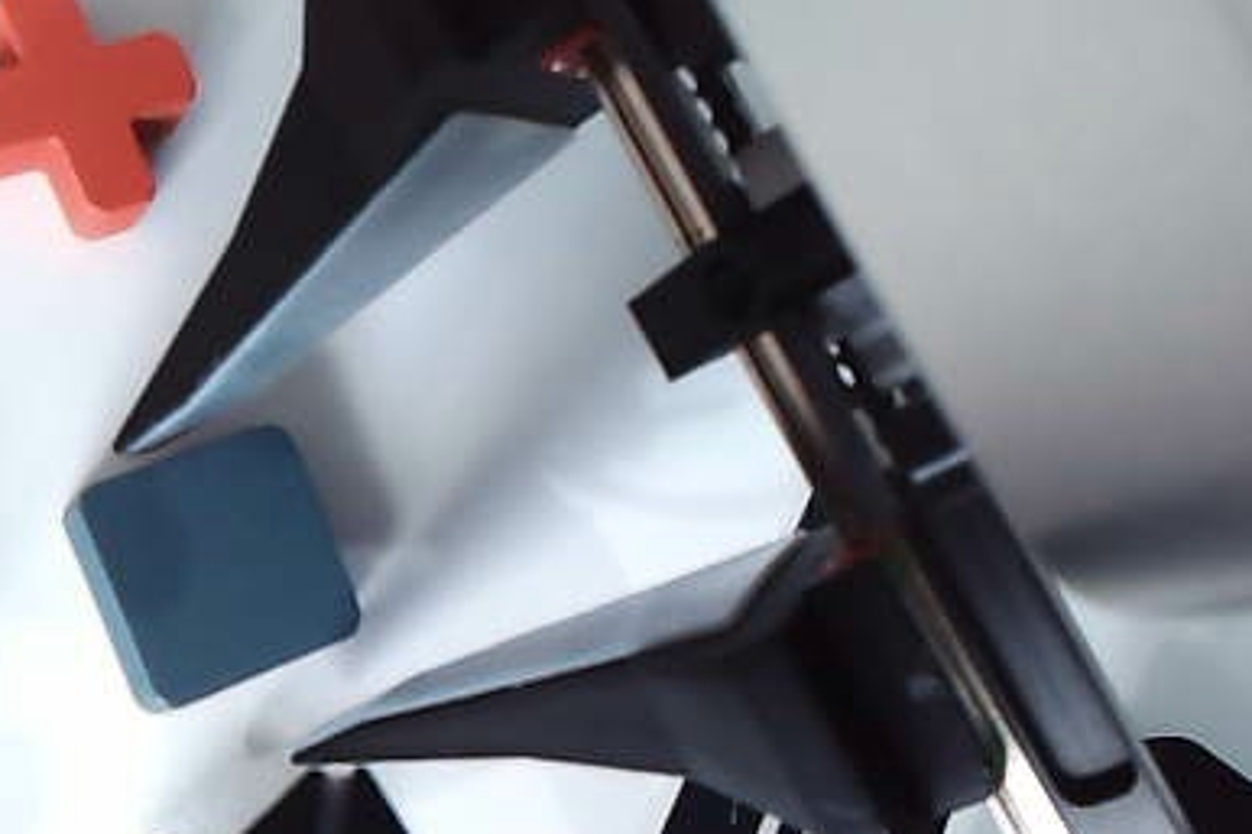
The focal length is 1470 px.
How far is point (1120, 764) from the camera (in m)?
0.150
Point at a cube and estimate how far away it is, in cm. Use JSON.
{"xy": [215, 569], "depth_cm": 22.1}
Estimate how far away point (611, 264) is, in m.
0.274
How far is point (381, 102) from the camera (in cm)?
14.7
